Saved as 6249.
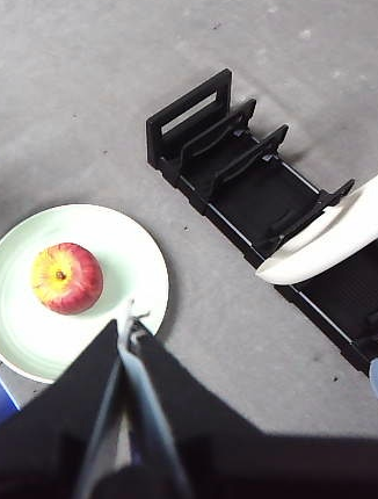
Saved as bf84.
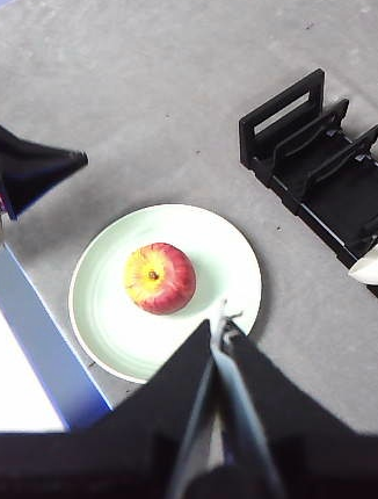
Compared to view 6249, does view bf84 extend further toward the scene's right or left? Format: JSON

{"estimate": "left"}

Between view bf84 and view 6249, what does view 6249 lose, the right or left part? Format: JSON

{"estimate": "left"}

